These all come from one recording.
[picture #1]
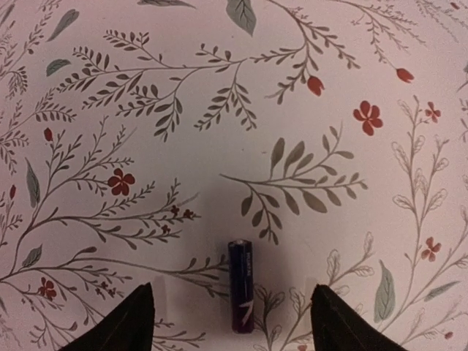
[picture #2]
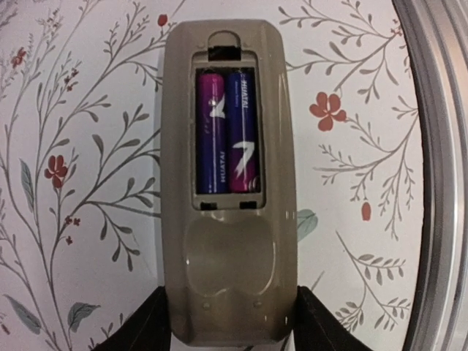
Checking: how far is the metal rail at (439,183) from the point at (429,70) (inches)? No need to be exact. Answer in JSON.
{"answer_in": 3}
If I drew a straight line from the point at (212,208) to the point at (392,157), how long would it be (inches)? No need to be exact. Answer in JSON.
{"answer_in": 4}
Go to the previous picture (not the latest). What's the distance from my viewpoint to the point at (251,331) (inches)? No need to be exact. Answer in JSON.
{"answer_in": 4}
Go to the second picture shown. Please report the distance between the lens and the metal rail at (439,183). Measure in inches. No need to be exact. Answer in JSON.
{"answer_in": 4}
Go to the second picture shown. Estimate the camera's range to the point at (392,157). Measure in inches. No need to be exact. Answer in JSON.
{"answer_in": 4}
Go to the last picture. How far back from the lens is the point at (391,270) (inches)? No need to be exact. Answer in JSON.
{"answer_in": 4}
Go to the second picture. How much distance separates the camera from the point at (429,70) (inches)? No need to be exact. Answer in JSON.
{"answer_in": 4}
